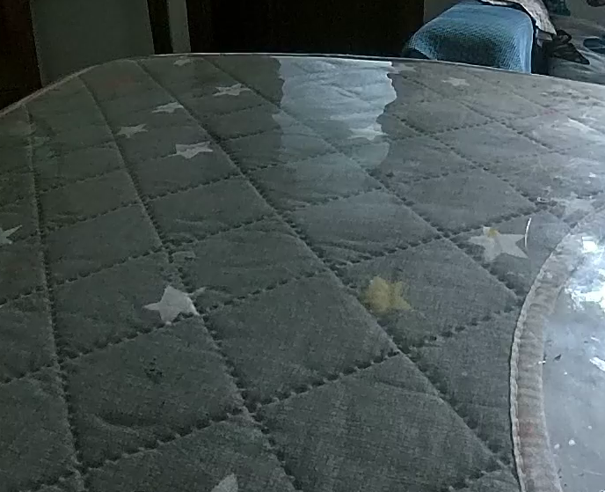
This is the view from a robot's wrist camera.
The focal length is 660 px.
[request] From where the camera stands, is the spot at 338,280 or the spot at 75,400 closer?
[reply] the spot at 75,400
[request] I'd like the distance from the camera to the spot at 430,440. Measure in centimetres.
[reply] 17.3 cm
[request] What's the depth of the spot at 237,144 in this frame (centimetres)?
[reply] 38.0 cm
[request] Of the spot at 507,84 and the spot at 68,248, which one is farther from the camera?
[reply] the spot at 507,84
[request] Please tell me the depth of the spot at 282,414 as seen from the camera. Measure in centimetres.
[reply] 18.6 cm
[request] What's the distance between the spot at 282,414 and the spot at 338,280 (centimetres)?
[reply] 7.3 cm
